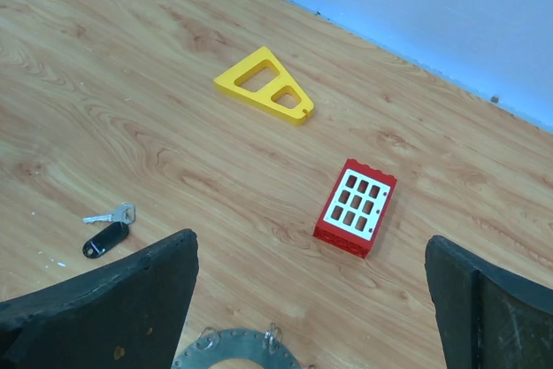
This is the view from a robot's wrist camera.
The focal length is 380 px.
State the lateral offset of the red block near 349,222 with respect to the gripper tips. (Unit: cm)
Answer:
Roughly 3.1 cm right for the red block near 349,222.
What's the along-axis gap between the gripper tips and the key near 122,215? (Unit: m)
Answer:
Still 0.161 m.
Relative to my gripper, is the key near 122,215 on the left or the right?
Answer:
My answer: left.
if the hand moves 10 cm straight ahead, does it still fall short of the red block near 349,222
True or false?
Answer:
true
